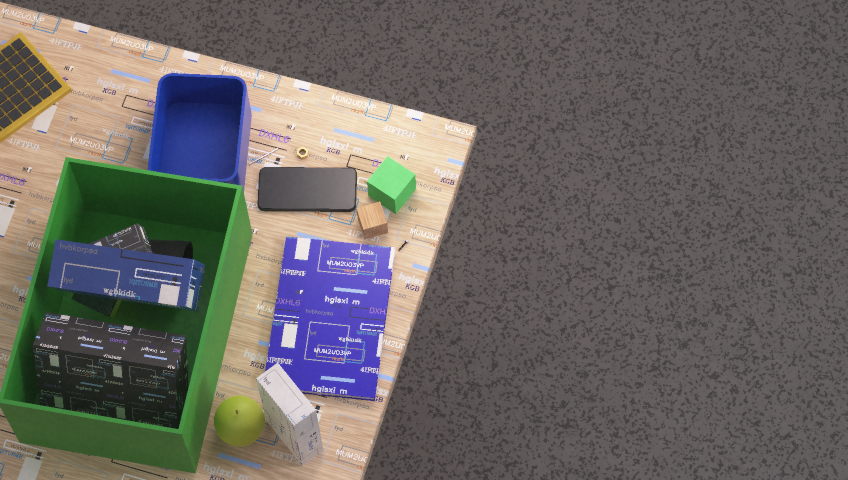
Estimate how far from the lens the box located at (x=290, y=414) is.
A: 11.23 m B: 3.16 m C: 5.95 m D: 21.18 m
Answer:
B
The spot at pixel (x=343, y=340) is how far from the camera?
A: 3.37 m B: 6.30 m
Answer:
A
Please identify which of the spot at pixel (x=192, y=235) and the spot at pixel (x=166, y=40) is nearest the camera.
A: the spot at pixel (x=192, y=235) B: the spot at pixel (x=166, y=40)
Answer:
A
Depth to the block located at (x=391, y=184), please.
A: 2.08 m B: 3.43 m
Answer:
B
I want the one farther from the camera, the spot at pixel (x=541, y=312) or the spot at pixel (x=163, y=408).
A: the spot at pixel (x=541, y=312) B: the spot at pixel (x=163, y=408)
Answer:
A
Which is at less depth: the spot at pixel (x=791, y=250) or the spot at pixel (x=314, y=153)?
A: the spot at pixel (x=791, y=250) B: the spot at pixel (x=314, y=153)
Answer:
B
